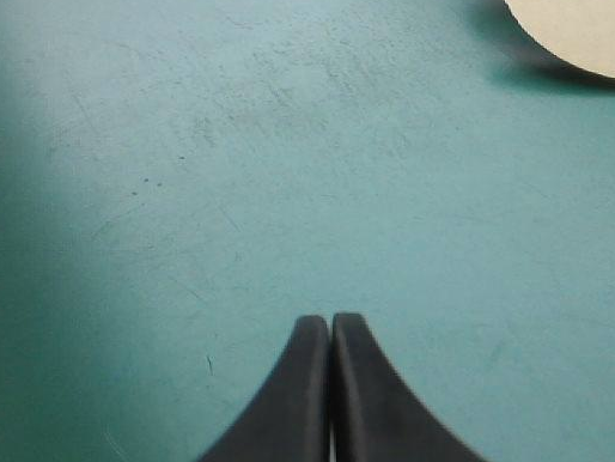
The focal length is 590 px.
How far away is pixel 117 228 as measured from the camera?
36.9 cm

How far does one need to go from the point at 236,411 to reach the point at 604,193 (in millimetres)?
264

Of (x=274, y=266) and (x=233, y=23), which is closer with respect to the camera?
(x=274, y=266)

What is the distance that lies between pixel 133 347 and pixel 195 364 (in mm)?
35

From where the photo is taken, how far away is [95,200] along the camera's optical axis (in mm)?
386

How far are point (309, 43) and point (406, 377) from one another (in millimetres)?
322

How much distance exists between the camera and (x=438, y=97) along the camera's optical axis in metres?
0.450

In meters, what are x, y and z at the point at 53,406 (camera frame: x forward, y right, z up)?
(0.292, -0.121, -0.083)

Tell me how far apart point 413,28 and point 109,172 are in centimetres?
29.4

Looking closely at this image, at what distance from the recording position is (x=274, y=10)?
549 millimetres

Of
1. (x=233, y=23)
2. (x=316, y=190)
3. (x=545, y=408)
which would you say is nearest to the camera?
(x=545, y=408)

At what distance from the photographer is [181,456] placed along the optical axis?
0.273m

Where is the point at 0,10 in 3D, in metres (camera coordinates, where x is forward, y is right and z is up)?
(0.562, -0.288, 0.208)

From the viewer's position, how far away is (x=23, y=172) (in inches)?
16.01

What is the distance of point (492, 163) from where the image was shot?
39.7cm

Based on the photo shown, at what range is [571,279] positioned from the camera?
0.330 m

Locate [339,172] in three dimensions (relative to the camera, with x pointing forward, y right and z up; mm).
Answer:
(395, 21, 39)

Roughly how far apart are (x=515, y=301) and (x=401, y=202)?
9.3cm

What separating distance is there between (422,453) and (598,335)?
0.272 meters

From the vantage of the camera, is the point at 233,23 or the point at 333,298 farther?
the point at 233,23

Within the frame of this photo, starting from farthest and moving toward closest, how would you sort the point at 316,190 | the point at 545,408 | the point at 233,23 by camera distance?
the point at 233,23
the point at 316,190
the point at 545,408

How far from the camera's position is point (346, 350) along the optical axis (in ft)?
0.327

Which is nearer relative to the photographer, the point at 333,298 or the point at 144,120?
the point at 333,298
